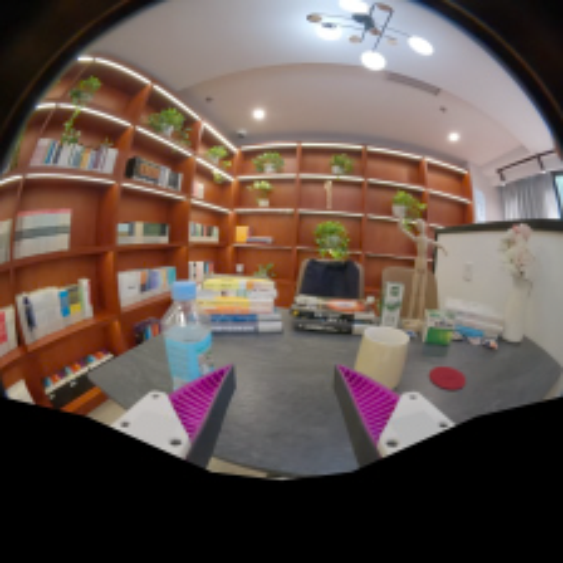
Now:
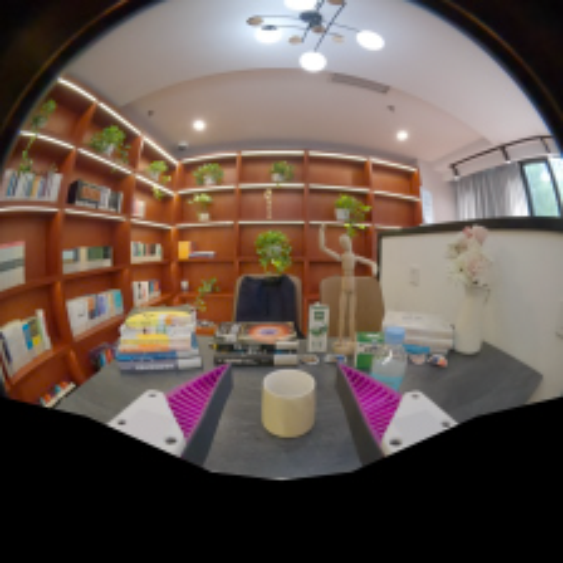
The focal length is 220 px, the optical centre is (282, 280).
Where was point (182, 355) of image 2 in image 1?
[263, 318]
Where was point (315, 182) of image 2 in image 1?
[373, 177]
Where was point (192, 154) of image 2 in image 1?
[251, 142]
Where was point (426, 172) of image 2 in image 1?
[475, 175]
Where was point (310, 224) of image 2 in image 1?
[368, 218]
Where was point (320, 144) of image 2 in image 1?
[378, 140]
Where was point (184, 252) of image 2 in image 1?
[242, 236]
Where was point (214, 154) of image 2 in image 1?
[274, 143]
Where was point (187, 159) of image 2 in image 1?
[246, 147]
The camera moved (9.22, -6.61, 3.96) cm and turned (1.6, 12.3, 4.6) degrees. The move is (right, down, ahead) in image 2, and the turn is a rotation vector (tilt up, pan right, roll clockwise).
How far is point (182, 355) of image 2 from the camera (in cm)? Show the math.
Match in image 1: (263, 318)
Lens distortion: too large to triangulate
Depth ~ 47.9 cm
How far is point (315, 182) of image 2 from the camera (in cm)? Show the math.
Match in image 1: (373, 177)
Lens distortion: too large to triangulate
Depth ~ 246.0 cm
